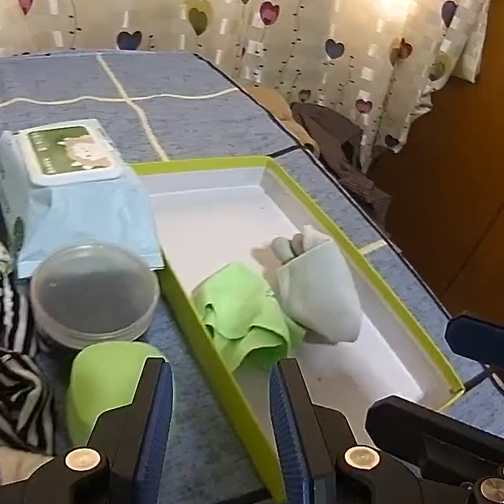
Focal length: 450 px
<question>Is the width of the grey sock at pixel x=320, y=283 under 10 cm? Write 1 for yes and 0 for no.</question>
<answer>1</answer>
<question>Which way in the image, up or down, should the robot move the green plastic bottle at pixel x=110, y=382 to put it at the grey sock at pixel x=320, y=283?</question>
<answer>up</answer>
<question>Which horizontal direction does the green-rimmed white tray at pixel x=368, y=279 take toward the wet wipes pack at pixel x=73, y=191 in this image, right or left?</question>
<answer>left</answer>
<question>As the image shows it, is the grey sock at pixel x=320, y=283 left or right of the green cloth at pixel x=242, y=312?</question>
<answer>right</answer>
